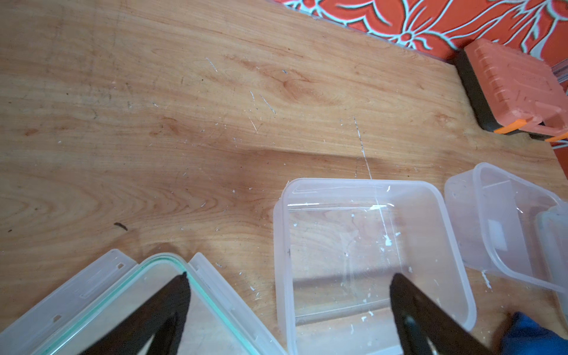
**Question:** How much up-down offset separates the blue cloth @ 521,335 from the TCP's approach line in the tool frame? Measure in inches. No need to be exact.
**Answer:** down: 8

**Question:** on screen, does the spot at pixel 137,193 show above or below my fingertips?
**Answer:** above

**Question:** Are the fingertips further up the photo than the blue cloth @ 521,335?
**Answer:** yes

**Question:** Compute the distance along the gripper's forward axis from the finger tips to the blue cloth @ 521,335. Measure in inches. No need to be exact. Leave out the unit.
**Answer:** 3

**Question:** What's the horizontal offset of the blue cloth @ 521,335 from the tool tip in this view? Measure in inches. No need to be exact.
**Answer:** right: 12

